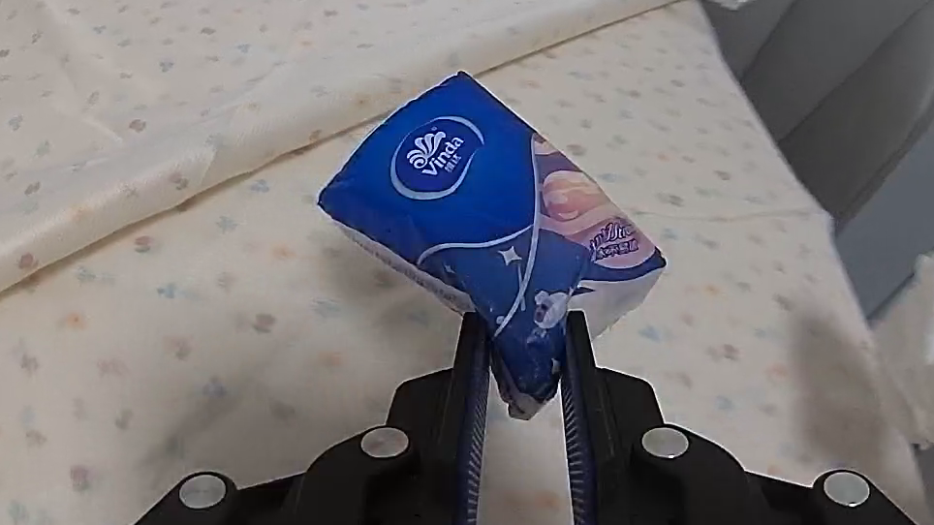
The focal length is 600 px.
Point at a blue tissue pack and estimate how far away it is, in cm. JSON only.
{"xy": [491, 220], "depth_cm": 12.5}
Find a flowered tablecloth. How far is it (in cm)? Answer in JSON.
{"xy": [36, 104], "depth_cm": 19.9}
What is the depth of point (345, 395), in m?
0.168
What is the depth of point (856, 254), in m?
1.087
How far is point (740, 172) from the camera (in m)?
0.324
